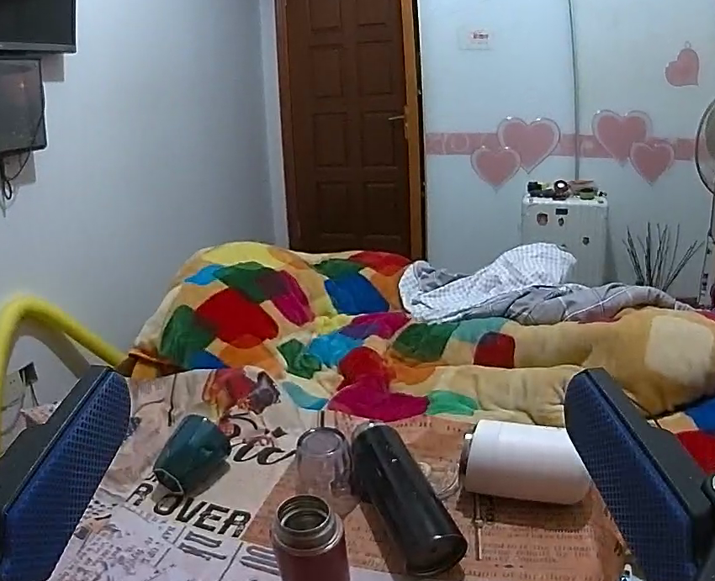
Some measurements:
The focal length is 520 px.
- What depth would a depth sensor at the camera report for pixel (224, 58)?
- It's about 2.54 meters away.
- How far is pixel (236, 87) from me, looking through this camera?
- Roughly 2.69 meters.
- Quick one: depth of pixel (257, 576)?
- I'd say 0.46 meters.
